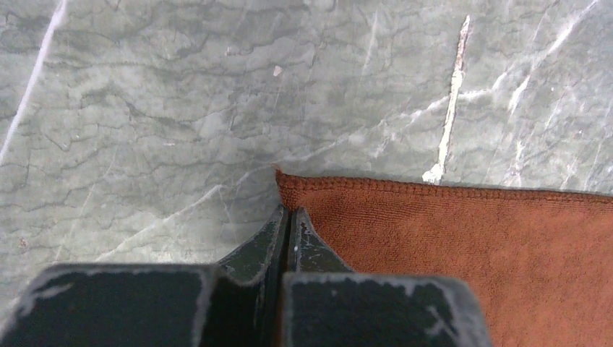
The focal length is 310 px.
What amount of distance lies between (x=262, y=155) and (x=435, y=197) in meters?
0.100

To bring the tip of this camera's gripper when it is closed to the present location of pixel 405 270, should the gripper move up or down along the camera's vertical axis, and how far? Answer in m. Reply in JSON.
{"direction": "down", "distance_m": 0.038}

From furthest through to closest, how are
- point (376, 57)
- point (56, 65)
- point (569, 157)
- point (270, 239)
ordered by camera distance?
1. point (569, 157)
2. point (376, 57)
3. point (56, 65)
4. point (270, 239)

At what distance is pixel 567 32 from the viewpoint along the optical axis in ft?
0.575

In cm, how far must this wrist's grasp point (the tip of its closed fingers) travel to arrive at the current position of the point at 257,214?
1.9

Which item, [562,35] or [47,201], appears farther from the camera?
[562,35]

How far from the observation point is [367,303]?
0.032 m

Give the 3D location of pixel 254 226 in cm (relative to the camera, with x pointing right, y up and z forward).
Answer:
(-2.6, -2.6, 15.8)

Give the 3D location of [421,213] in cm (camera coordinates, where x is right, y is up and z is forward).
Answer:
(6.5, -2.2, 17.6)

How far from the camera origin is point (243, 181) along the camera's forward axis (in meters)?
0.151

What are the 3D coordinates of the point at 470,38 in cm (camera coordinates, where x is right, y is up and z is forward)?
(8.7, 7.2, 16.2)

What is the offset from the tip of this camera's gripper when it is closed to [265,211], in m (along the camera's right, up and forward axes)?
(-0.014, -0.001, 0.008)

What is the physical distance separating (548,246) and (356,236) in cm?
13.6

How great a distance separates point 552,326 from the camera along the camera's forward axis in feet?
0.721

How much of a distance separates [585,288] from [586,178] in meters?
0.081

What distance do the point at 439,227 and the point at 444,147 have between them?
0.153ft

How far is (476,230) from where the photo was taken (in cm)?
18.7

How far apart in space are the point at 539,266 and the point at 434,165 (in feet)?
0.360

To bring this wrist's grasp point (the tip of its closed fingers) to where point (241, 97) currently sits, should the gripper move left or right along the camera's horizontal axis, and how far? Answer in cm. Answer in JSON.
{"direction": "left", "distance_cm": 2.3}

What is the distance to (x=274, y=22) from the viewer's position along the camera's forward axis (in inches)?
5.47

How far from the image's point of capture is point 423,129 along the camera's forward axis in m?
0.168

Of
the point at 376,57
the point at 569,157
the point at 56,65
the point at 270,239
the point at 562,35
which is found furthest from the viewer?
the point at 569,157

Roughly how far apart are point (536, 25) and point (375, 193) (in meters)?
0.128

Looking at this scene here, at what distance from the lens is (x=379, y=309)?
0.032 meters

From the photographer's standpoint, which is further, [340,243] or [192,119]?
[340,243]

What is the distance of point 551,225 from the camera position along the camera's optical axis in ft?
0.652
